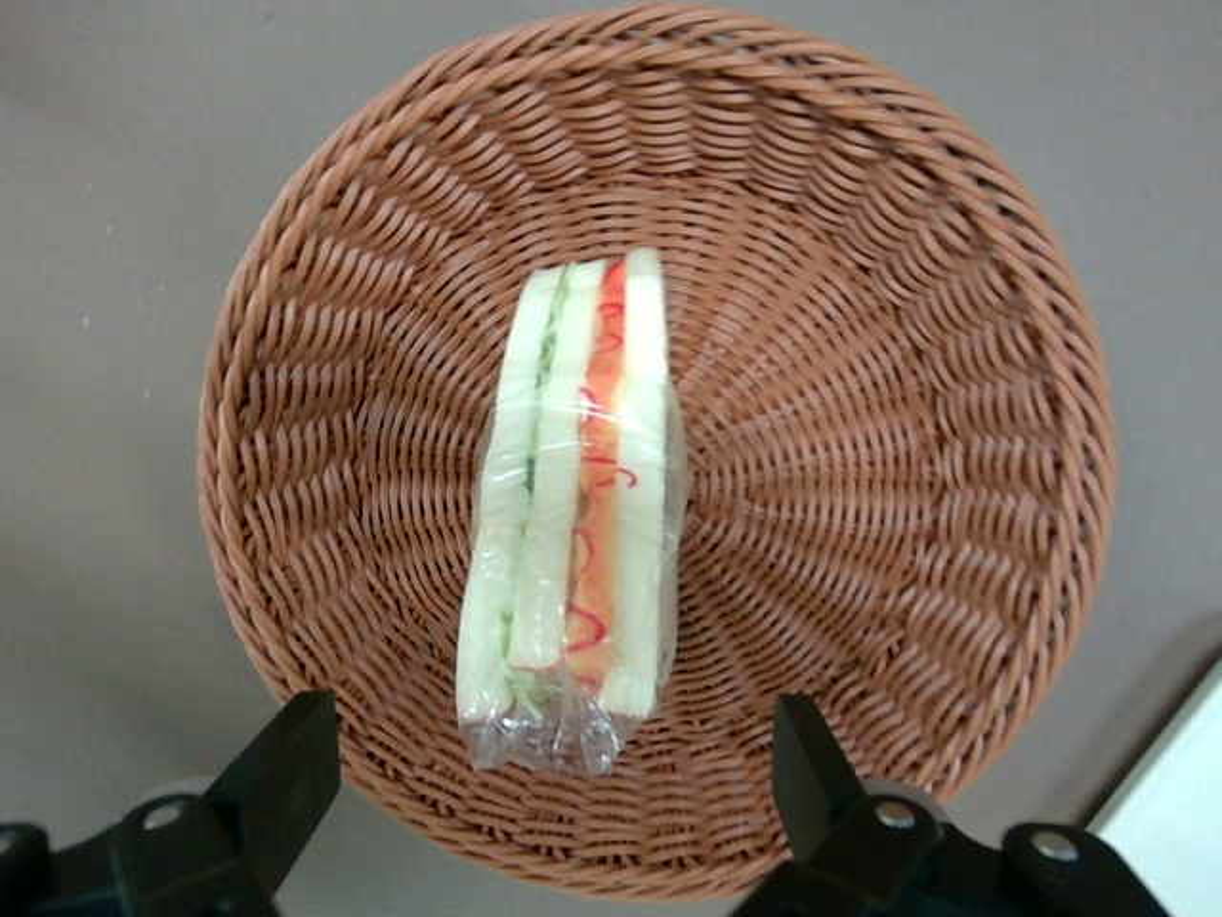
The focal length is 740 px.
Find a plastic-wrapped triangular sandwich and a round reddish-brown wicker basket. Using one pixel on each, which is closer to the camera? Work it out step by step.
Plastic-wrapped triangular sandwich: pixel (575, 518), depth ≈ 19.2 cm
Round reddish-brown wicker basket: pixel (917, 383), depth ≈ 26.8 cm
Depths: 19.2 < 26.8
Closer to the camera: plastic-wrapped triangular sandwich
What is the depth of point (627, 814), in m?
0.283
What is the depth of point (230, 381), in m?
0.238
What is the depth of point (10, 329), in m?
0.301
